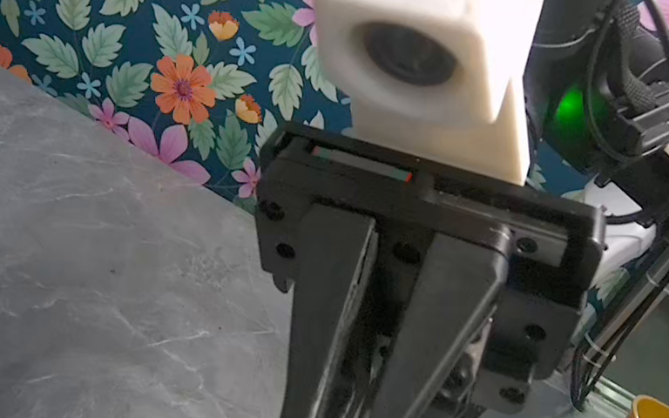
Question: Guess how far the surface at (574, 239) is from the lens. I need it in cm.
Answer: The depth is 16.4 centimetres.

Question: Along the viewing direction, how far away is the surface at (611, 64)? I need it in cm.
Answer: Maybe 23.6 centimetres.

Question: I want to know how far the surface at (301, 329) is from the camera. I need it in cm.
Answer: It's roughly 14.9 centimetres from the lens.

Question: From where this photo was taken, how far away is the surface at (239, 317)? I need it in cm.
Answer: Maybe 62.7 centimetres.

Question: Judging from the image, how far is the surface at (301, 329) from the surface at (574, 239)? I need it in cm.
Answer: They're about 8.2 centimetres apart.

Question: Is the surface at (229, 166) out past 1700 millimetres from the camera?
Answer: no

